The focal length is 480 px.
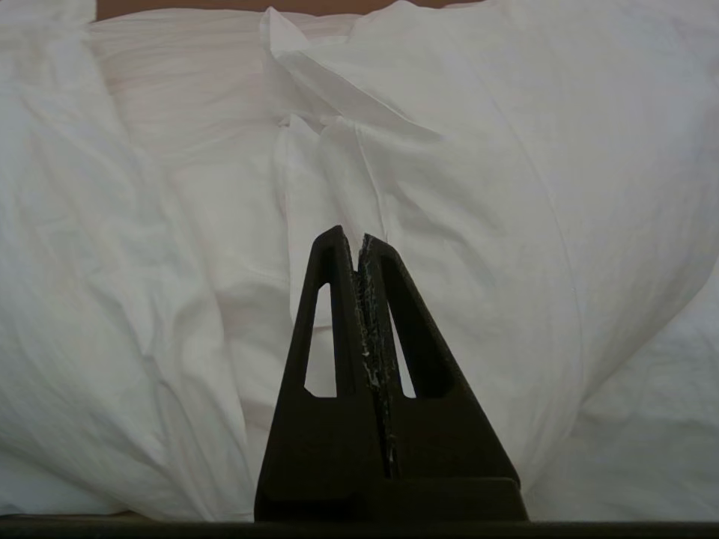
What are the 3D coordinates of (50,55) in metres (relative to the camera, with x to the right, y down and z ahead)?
(-0.368, -0.256, 0.549)

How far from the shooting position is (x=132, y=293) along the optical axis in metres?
0.308

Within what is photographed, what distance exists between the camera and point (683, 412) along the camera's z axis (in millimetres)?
378

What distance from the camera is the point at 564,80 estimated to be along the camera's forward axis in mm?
387

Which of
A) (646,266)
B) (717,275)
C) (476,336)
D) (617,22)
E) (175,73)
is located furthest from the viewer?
(175,73)

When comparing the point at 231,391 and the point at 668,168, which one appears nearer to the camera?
the point at 231,391

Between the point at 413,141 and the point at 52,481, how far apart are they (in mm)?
355

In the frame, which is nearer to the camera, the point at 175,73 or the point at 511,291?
the point at 511,291

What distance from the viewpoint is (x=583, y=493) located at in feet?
1.324

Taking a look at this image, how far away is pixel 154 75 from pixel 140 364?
600 millimetres

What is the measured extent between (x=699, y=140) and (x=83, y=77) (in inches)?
22.35

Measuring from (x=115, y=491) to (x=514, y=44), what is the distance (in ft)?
1.498

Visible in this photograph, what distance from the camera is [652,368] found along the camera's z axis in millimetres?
371

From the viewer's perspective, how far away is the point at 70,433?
297mm

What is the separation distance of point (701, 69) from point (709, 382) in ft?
0.851

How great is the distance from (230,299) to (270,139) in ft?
0.622

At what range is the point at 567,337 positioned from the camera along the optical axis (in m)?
0.304

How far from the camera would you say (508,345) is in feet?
0.961

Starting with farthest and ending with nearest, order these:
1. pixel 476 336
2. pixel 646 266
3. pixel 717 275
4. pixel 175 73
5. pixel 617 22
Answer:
pixel 175 73
pixel 617 22
pixel 717 275
pixel 646 266
pixel 476 336

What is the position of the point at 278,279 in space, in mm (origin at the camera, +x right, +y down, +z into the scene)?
(-58, 8, 337)

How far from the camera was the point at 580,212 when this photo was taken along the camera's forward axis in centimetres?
32.6

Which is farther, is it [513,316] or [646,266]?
[646,266]

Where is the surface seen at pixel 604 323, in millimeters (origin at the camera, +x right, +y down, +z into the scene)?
(156, 35, 322)
